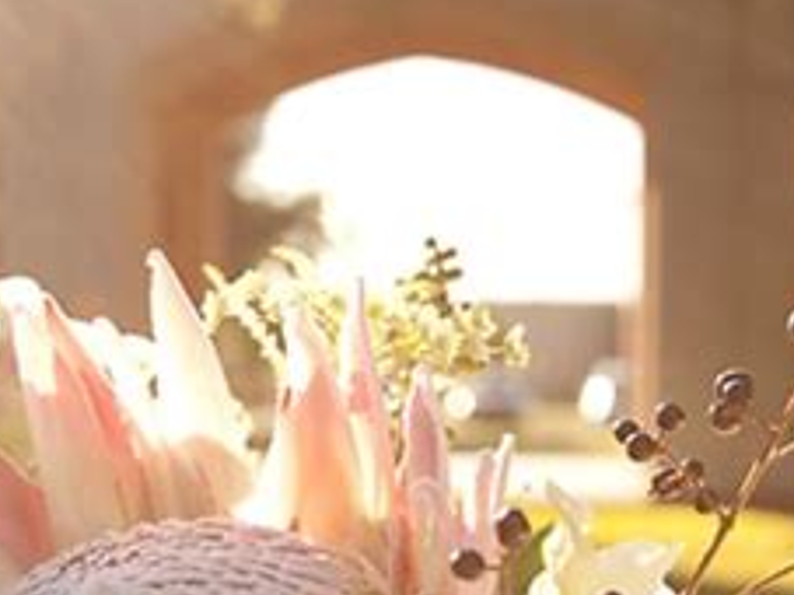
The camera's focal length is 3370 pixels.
Prompt: How far apart are the spot at column 417, row 530 and the green foliage sprig at column 390, row 316 in real space, point to point? Reply in plain English.
Response: Straight line: 0.114 m.

Prompt: So how far away from us is the spot at column 417, row 530 in this picture? Reply in plain English.
Response: 0.739 m, roughly.

Prompt: Give the depth of the green foliage sprig at column 390, row 316 relative to the camera. Reply in plain English.
Response: Looks like 0.841 m.

